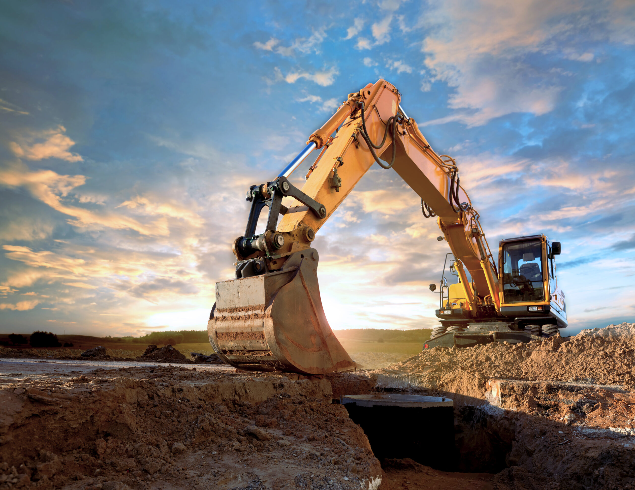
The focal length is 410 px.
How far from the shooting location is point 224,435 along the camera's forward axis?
316 cm

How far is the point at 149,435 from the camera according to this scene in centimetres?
292

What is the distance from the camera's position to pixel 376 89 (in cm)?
703

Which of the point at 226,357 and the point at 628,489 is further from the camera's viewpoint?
the point at 226,357

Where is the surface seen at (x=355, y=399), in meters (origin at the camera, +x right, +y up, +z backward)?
(0.52, -2.12, -5.63)

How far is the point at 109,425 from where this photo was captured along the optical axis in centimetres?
288

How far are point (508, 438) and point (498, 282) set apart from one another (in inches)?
205

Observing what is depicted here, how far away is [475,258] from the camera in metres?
9.91

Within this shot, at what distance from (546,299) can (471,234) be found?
2168 millimetres

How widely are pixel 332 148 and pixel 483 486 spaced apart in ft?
15.8

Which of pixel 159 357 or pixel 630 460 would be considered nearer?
pixel 630 460

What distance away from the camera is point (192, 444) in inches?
118

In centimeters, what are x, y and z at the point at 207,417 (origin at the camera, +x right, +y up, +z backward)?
(-87, -138, -326)

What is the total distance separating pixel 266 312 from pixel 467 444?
419 cm

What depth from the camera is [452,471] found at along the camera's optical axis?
5.54 m

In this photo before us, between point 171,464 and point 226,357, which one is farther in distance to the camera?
point 226,357

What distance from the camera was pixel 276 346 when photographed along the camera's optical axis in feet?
14.1

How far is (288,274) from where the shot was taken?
470cm

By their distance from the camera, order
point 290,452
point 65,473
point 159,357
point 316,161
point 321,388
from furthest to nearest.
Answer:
point 159,357, point 316,161, point 321,388, point 290,452, point 65,473

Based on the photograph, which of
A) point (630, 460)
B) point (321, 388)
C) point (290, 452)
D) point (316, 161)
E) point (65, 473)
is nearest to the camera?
point (65, 473)

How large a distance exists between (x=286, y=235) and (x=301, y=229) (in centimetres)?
22

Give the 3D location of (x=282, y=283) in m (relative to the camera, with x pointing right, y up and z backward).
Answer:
(-0.40, -0.43, -4.61)

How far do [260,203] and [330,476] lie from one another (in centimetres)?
323
